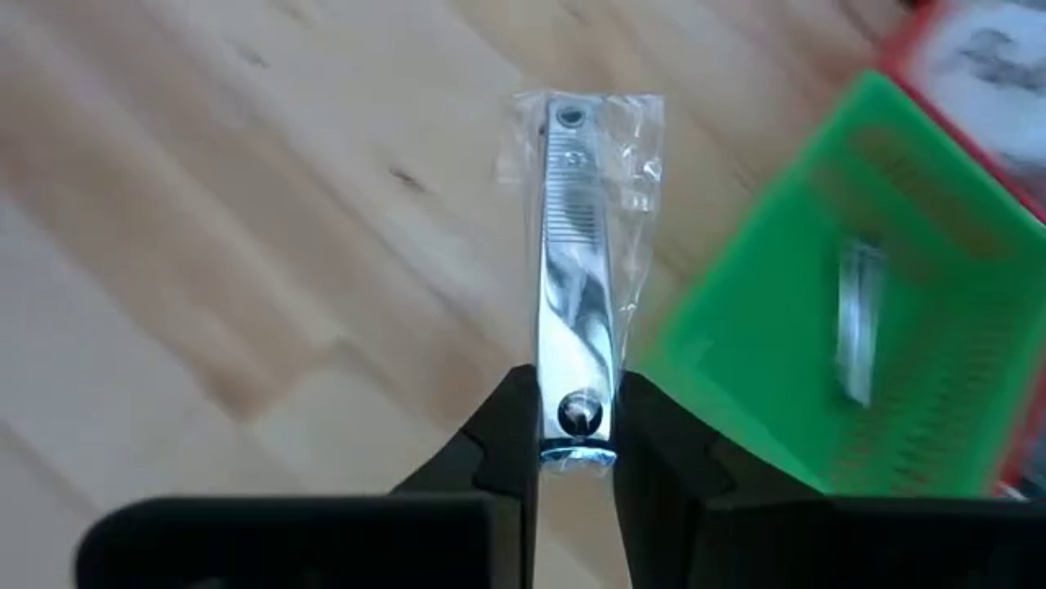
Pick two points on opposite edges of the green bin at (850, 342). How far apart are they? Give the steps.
Physical span ~ 11.4 cm
Opposite edges: (752, 217), (1017, 422)
Span in the image = sqrt((1017 - 752)**2 + (422 - 217)**2) = 335 px
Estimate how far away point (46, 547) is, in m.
0.155
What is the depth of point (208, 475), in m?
0.170
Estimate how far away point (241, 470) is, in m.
0.172
